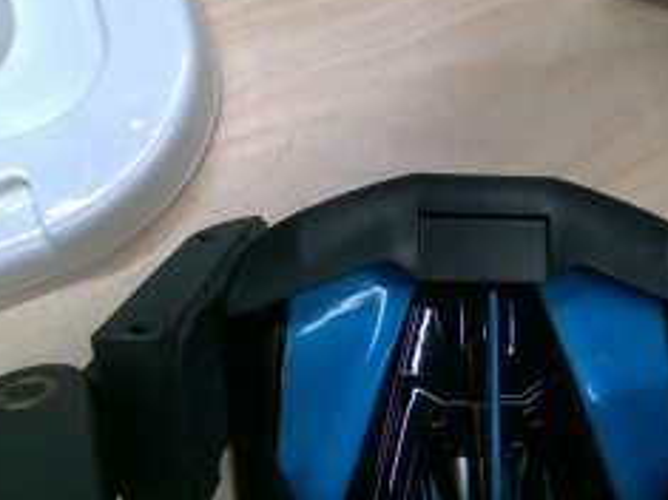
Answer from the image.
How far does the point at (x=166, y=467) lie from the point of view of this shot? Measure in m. 0.072 m.
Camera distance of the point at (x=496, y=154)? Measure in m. 0.131 m.
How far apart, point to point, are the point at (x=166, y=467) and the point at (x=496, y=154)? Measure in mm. 91 mm.
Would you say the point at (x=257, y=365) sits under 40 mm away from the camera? No.
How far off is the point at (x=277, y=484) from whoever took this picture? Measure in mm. 77 mm.
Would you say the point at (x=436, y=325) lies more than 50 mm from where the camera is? Yes.
